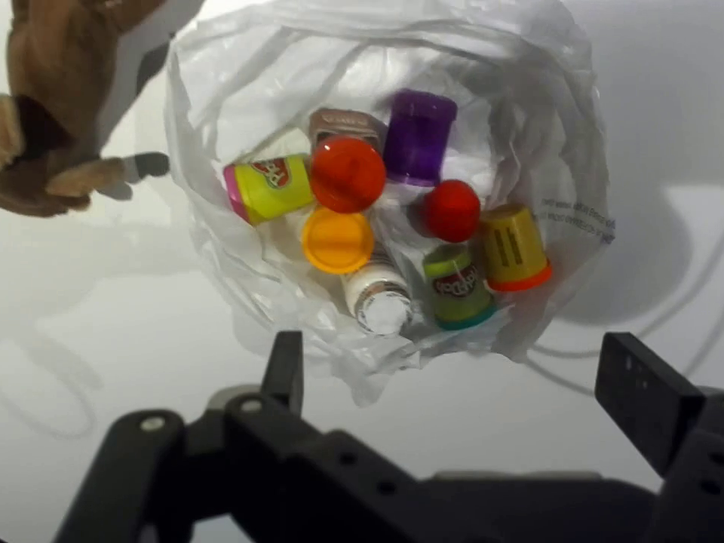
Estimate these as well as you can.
If a printer prints this photo starting from its top edge, which of the toy or the white bottle at 374,287 gets printed first?
Answer: The toy.
Turn the image a quarter turn counterclockwise. Which of the toy or the white bottle at 374,287 would then be further right?
Answer: The white bottle.
